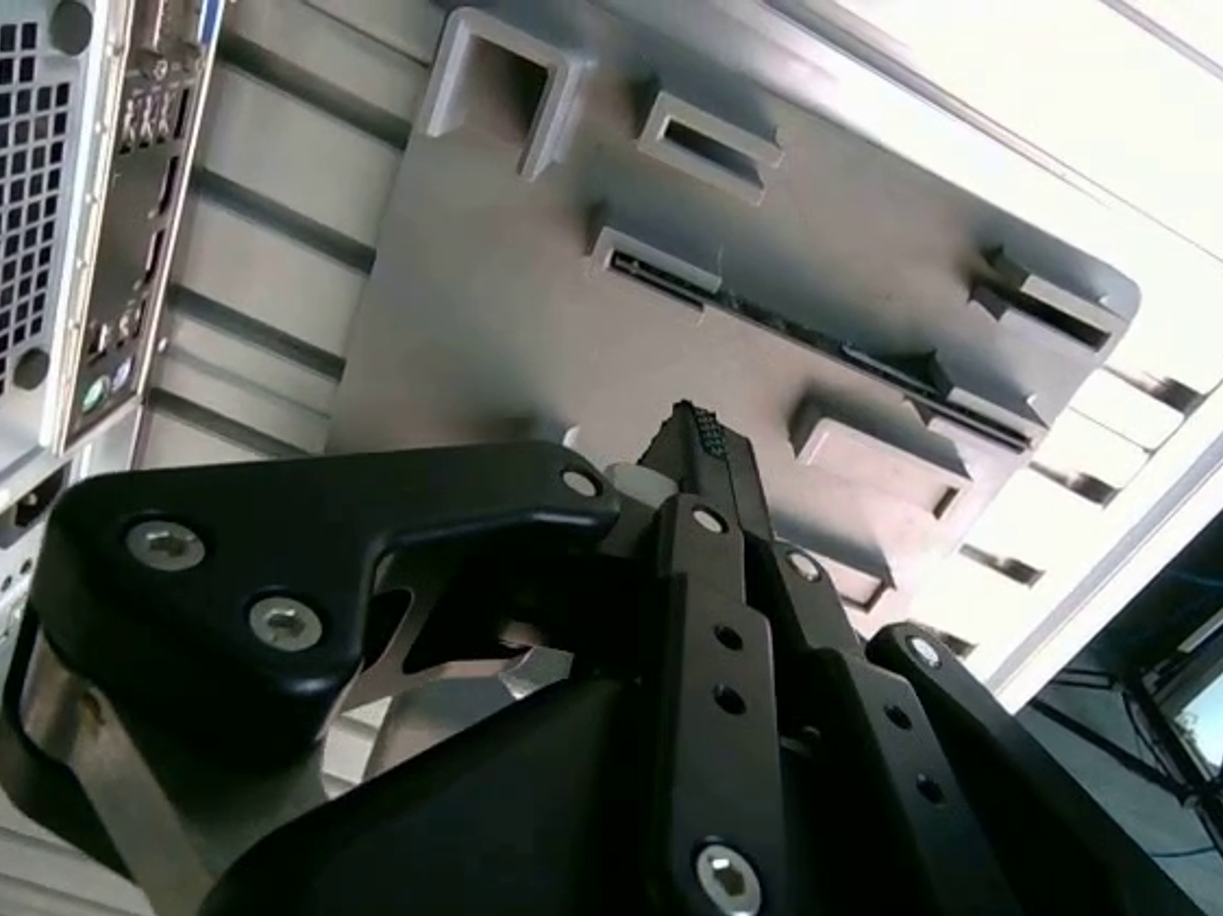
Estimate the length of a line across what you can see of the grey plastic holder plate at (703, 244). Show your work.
True size ≈ 20.7 cm
Edges: (390, 205), (1047, 421)
Size in pixels = √((1047 − 390)² + (421 − 205)²) = 692 px
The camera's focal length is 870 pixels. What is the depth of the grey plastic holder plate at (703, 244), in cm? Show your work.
Depth = focal length × true size / size in pixels = 870 × 20.7 / 692 = 26.0 cm
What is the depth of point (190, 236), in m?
0.27
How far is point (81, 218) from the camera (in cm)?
20.3
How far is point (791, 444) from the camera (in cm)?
28.7
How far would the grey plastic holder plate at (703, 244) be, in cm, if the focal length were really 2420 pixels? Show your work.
Depth = focal length × true size / size in pixels = 2420 × 20.7 / 692 = 72.4 cm
